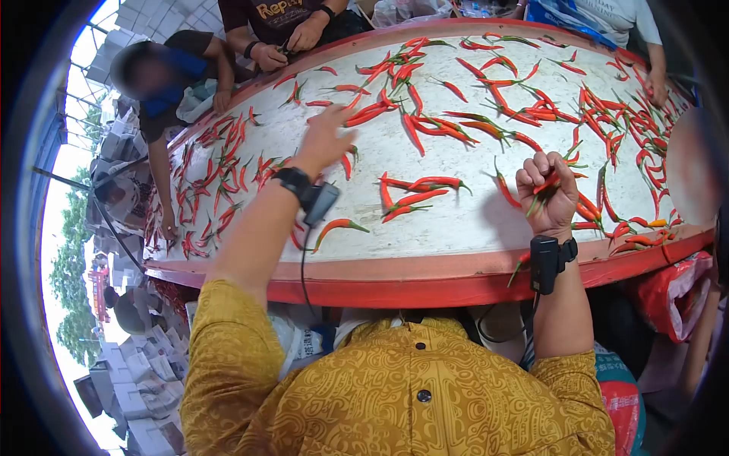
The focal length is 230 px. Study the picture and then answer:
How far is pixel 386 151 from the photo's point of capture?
16.18 inches

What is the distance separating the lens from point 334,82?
1.582 feet

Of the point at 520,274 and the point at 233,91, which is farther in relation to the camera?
the point at 233,91

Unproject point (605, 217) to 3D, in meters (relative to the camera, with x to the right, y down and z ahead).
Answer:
(0.411, -0.026, 0.272)

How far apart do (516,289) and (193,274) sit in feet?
2.595

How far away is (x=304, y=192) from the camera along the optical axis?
316 mm

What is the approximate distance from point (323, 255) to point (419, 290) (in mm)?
178

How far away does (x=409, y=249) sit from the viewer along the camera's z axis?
1.217ft

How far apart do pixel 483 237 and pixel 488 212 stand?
4.2cm

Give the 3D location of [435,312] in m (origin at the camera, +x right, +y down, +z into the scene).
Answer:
(0.104, 0.151, 0.408)

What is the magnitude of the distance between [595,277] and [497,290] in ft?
0.632

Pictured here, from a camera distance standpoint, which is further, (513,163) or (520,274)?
(513,163)

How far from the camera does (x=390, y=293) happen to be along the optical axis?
350 mm

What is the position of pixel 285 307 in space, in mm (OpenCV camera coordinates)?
(-264, 212, 595)

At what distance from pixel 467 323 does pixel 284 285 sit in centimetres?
35.2

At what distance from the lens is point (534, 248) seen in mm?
229

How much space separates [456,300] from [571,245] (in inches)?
7.39

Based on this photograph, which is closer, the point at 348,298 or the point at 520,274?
the point at 520,274

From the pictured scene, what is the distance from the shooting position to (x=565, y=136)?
318mm

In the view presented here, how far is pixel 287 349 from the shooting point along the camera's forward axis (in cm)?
50.6

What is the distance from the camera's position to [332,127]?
349 mm
